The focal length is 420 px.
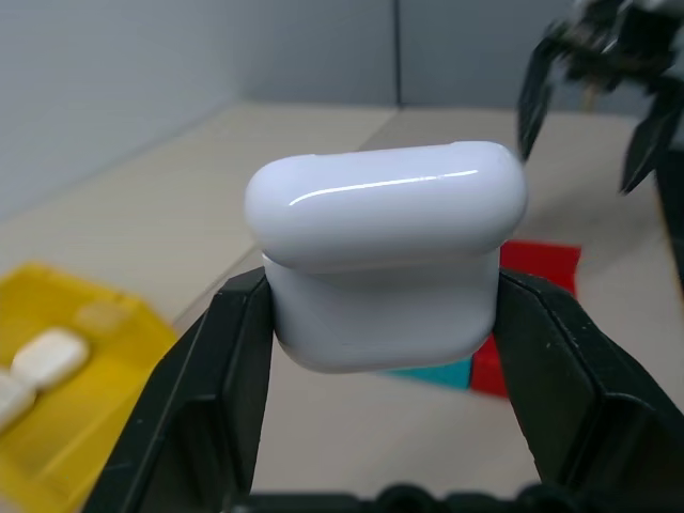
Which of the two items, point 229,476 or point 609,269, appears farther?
point 609,269

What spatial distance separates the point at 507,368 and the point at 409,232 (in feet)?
0.124

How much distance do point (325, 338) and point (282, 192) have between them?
0.034 m

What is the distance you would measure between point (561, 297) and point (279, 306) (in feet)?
0.180

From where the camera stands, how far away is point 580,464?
0.213 ft

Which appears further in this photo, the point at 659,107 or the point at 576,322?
the point at 659,107

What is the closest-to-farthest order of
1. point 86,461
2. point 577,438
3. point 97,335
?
point 577,438, point 86,461, point 97,335

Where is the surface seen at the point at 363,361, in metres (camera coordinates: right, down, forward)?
(0.005, 0.023, 0.093)

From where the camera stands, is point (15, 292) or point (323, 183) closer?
point (323, 183)

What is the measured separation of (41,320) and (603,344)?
0.385 meters

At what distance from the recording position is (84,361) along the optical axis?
316 mm

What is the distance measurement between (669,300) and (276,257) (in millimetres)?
363

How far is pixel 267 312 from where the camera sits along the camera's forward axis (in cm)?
8.9

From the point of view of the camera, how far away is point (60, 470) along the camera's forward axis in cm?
21.2

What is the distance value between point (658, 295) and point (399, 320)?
1.107 ft

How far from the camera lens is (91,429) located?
8.98 inches

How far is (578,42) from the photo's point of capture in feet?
0.838

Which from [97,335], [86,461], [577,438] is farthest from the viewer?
[97,335]

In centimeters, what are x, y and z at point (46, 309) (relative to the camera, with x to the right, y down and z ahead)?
(-22.9, 4.0, 32.3)

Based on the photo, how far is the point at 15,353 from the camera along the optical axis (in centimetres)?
31.6

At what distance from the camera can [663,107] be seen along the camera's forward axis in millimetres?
251

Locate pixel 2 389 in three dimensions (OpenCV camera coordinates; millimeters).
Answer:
(-237, 92, 290)

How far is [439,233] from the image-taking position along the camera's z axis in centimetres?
7.3
